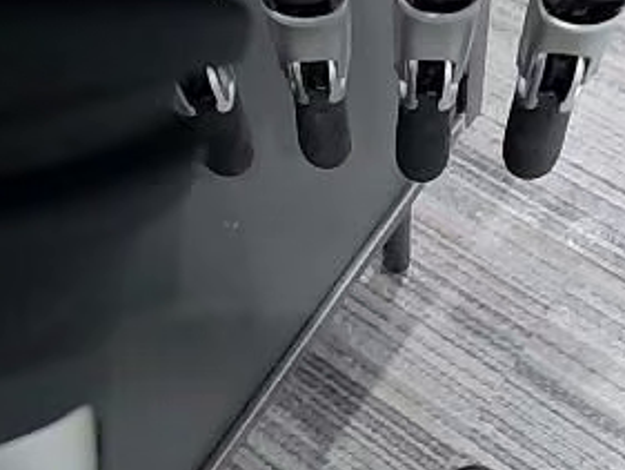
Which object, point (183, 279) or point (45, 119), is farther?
point (183, 279)

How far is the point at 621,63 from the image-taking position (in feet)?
2.21

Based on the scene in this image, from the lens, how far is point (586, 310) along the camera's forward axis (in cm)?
58.6

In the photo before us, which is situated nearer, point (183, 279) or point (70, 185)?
point (70, 185)

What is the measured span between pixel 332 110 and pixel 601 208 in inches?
20.49

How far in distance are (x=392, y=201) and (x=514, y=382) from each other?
0.871 feet

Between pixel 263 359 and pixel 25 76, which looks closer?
pixel 25 76

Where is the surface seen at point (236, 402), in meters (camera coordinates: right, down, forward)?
(-0.037, 0.081, 0.338)

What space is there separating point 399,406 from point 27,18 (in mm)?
567

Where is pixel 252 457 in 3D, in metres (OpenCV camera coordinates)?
(-0.052, 0.192, 0.597)

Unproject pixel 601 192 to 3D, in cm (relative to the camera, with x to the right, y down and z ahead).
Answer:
(26.0, -3.8, 62.5)

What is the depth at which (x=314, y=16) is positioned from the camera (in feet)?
0.43

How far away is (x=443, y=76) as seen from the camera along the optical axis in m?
0.16

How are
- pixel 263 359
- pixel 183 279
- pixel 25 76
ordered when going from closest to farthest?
pixel 25 76 → pixel 183 279 → pixel 263 359

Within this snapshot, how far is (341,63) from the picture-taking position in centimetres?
15.2

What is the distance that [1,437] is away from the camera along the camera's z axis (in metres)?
0.07

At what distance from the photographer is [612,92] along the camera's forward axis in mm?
662

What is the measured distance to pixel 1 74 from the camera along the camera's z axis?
0.172 feet

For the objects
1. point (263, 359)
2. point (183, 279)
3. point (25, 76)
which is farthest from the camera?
point (263, 359)

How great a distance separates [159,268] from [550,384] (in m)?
0.45

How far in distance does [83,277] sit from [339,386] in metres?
0.56

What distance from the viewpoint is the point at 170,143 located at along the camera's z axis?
6.5 cm
